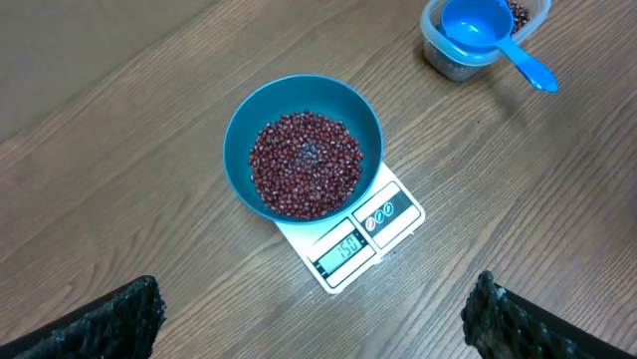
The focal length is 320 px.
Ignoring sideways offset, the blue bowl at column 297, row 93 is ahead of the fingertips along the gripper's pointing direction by 32 cm.
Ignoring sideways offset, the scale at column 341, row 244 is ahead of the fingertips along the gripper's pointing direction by 24 cm.
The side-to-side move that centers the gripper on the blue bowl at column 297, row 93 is 3 cm left.
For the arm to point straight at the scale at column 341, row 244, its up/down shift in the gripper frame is 17 cm down.
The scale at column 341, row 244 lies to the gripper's right.
